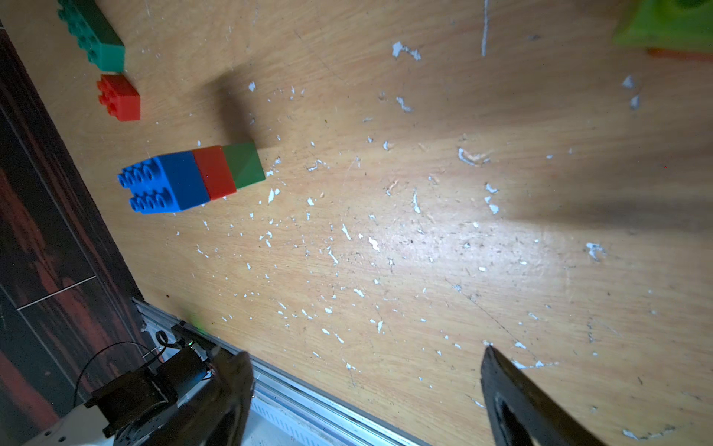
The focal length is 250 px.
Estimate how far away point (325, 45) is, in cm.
14.7
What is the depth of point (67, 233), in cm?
54.2
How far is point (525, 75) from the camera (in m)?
0.11
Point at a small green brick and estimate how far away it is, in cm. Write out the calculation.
Location: (97, 39)
Edge pixels: (78, 44), (108, 23)
Size in pixels = √((108 - 78)² + (44 - 23)²) = 37 px
Physical size ≈ 3.5 cm
Distance = focal length · physical size / size in pixels = 250 · 3.5 / 37 = 23.6 cm
